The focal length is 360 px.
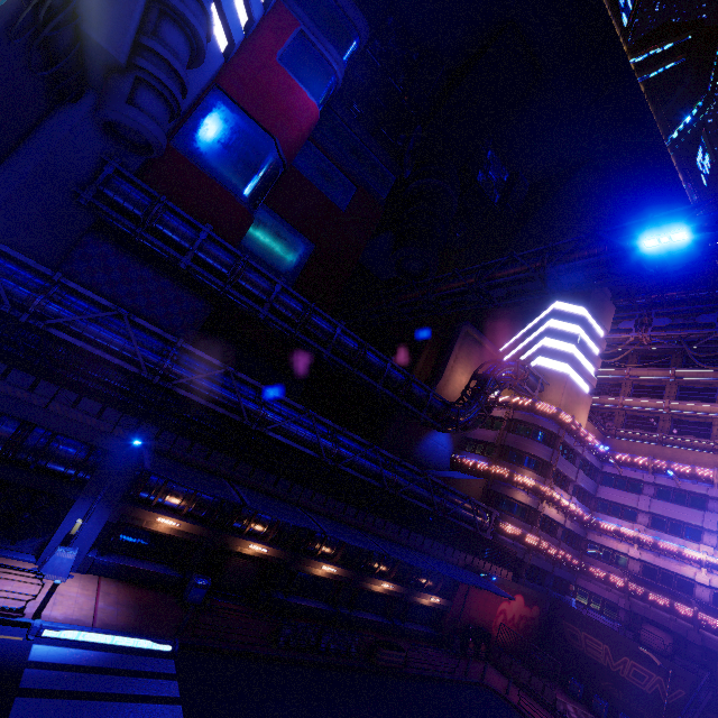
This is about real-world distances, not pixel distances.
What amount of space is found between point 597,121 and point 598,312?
35.2 metres

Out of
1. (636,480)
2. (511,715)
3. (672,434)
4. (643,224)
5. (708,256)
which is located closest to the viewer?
(708,256)

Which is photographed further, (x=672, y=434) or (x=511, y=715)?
(x=672, y=434)

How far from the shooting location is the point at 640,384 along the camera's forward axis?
164 feet

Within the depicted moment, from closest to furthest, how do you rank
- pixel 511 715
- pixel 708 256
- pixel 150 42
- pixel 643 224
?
pixel 150 42
pixel 708 256
pixel 511 715
pixel 643 224

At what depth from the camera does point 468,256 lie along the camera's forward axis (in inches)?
2726

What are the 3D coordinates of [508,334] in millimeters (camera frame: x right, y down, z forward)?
(18930, -3049, 45375)

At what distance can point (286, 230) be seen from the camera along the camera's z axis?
1323 inches

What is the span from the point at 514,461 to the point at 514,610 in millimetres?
12902

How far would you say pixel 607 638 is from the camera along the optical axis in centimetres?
3055

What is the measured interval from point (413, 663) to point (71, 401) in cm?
2381

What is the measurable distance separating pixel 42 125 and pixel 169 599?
21.9m

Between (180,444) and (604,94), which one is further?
(604,94)

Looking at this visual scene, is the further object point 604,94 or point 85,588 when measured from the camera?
point 604,94

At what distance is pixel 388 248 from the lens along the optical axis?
48438 mm

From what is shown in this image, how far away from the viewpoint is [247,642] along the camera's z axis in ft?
52.6

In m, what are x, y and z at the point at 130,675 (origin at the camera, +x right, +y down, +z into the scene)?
(-7.51, 10.43, 11.81)

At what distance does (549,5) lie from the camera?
47.1 metres

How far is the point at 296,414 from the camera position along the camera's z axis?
67.9 ft

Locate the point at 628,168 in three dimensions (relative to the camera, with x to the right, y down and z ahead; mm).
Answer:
(45517, -32079, 60562)

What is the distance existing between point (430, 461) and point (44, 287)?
1374 inches

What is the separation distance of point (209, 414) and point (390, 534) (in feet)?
47.9

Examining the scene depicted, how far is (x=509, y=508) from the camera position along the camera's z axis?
3472 cm
